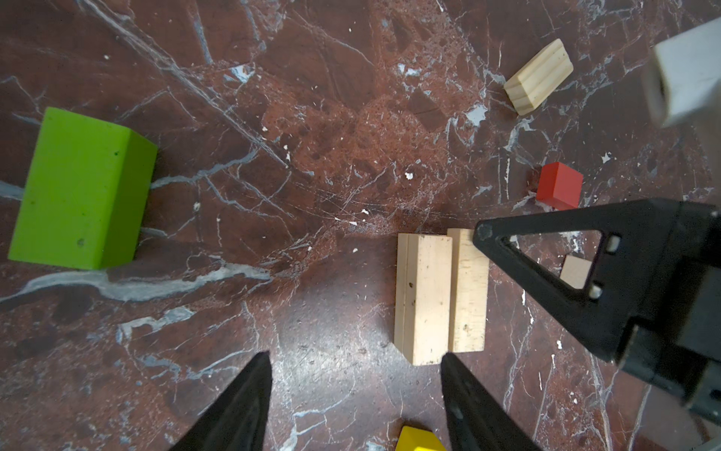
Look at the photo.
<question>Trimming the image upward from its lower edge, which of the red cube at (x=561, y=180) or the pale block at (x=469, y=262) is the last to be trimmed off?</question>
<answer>The red cube</answer>
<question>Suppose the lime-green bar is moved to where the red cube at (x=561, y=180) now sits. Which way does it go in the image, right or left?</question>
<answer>Right</answer>
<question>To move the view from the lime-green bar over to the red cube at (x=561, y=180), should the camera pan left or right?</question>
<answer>Right</answer>
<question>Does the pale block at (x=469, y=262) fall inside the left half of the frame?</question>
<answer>No</answer>
